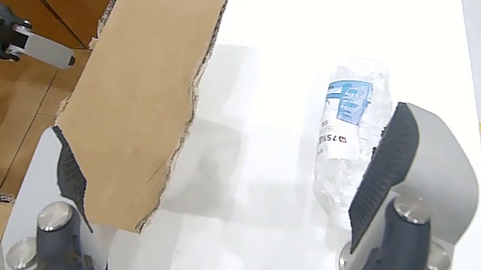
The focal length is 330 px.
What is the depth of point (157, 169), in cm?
21.7
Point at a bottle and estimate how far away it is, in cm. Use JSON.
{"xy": [356, 111], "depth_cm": 34.1}
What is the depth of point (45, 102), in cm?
45.7
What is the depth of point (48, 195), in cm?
8.5
